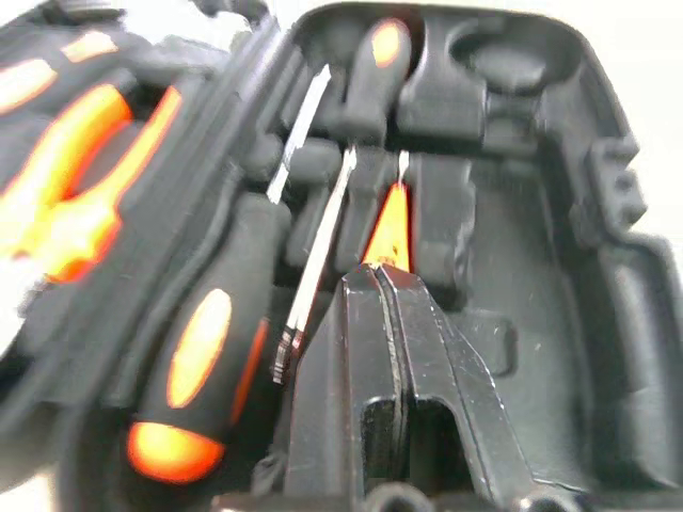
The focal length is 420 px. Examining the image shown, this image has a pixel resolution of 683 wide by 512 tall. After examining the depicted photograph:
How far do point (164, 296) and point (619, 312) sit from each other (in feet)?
0.401

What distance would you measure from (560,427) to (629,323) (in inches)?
1.27

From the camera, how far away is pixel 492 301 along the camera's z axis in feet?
0.434

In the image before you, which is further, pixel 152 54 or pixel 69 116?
pixel 152 54

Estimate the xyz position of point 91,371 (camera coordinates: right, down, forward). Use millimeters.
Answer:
(-59, 27, 100)

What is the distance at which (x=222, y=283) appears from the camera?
116 mm

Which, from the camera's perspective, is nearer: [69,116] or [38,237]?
[38,237]

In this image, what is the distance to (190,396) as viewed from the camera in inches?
3.82

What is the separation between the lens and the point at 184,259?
12.2cm

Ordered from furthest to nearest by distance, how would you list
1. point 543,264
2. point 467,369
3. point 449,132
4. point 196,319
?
point 449,132 → point 543,264 → point 196,319 → point 467,369

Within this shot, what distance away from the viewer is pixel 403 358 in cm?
6.8

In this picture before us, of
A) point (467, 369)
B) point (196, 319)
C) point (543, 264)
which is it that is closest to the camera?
point (467, 369)

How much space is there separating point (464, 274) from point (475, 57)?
0.121 meters

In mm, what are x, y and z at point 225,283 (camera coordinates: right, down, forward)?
(-32, 7, 116)

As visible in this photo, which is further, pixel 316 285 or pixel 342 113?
pixel 342 113

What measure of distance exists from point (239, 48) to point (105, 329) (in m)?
0.142

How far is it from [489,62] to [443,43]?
2.3cm

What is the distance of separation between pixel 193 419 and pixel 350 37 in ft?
0.610

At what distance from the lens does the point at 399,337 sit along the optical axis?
0.078m

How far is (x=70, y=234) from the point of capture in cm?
12.5

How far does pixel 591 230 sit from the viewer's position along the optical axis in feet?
0.418

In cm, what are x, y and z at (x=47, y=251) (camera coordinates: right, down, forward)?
(-8.6, -0.2, 12.2)

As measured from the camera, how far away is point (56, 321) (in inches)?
4.23
